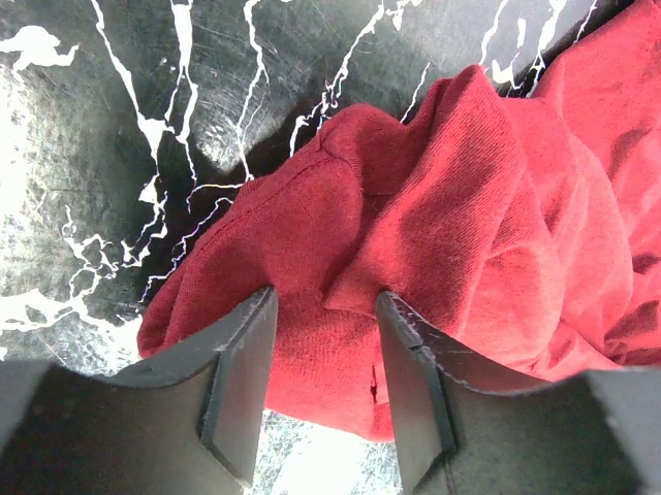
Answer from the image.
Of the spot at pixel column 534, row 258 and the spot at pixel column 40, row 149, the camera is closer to the spot at pixel column 40, row 149.
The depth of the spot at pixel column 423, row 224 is 0.137 m.
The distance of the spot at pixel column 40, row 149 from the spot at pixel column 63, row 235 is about 0.026 m.
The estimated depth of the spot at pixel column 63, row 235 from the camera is 0.123 m.
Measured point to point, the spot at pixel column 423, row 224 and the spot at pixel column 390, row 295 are 0.027 m apart.
